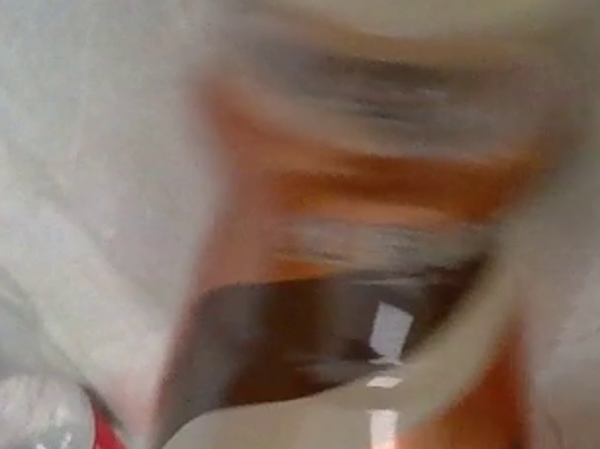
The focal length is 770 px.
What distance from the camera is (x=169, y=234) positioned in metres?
0.158

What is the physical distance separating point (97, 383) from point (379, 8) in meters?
0.188

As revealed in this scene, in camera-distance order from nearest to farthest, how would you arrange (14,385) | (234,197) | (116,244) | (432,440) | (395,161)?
1. (432,440)
2. (395,161)
3. (234,197)
4. (116,244)
5. (14,385)

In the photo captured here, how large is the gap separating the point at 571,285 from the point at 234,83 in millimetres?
59

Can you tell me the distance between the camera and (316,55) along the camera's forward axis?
4.11 inches

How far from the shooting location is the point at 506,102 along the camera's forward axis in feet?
0.313

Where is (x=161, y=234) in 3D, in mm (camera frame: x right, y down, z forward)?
(-28, 2, 160)

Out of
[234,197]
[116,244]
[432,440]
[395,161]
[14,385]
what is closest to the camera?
[432,440]

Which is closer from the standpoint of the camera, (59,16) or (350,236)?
(350,236)

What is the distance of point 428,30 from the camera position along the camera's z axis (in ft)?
0.305

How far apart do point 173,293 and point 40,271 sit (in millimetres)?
47

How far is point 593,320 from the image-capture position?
0.118m

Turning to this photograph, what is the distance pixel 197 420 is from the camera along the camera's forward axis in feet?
0.304

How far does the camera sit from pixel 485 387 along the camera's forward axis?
0.087 metres

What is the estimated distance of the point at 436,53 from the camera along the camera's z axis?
0.312ft

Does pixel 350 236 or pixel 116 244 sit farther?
pixel 116 244

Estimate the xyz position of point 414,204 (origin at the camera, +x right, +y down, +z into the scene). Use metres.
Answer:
(0.014, -0.002, 0.094)

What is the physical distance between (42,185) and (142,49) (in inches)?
2.35

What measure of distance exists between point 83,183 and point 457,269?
3.72 inches

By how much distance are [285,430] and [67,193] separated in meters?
0.097

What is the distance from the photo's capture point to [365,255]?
8.9 centimetres

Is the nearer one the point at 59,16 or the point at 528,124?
the point at 528,124

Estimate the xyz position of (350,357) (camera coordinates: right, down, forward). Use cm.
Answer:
(0.6, 1.5, 8.4)
